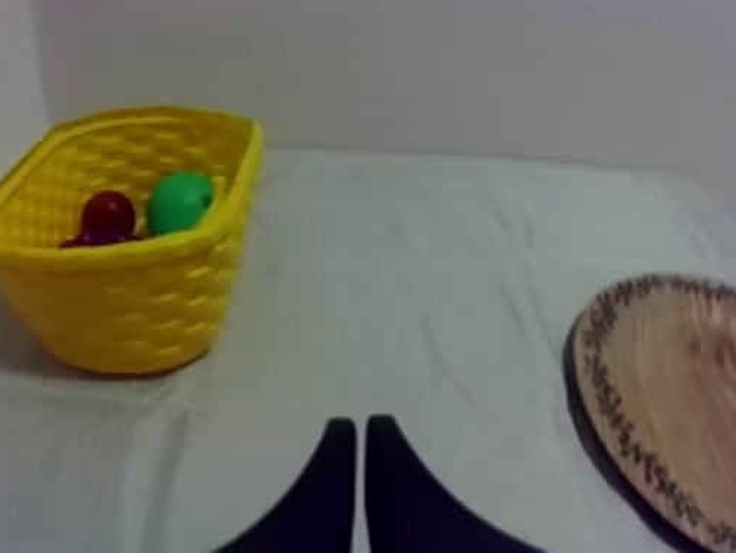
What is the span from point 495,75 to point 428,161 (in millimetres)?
127

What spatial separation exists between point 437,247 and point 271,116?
269mm

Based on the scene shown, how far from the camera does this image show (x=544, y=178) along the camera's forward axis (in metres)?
0.61

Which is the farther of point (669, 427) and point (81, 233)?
point (81, 233)

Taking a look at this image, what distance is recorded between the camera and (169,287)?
1.020 feet

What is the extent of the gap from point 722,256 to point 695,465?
29.1 centimetres

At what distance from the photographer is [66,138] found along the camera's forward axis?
0.43 metres

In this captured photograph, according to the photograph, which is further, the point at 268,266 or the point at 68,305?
the point at 268,266

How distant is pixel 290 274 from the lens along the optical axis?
459 millimetres

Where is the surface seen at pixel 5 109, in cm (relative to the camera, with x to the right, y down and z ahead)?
(-39.7, -18.5, 51.2)

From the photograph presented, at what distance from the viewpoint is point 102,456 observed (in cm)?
29.9

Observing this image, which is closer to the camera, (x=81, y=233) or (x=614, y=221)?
(x=81, y=233)

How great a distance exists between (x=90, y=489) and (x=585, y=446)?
296 mm

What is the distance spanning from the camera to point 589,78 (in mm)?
602

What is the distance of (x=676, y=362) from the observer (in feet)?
1.21

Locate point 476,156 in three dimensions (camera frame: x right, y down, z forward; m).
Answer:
(0.127, -0.140, 0.648)

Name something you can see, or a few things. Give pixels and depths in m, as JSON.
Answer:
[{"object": "small red fruit", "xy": [109, 213], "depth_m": 0.425}, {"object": "green pear", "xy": [179, 200], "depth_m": 0.416}]

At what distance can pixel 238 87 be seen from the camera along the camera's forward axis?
60.9cm
